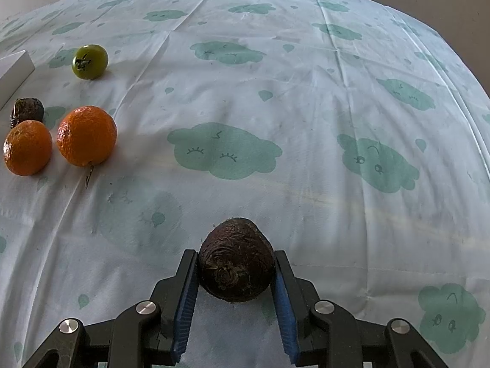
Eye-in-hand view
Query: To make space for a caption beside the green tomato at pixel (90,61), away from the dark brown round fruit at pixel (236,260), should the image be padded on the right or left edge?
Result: Left
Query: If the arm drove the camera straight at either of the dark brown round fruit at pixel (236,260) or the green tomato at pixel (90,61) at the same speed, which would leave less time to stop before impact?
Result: The dark brown round fruit
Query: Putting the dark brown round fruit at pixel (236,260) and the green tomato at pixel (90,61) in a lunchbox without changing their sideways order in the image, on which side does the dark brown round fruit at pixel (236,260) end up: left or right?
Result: Right
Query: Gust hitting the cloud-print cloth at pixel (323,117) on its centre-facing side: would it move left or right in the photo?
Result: Right
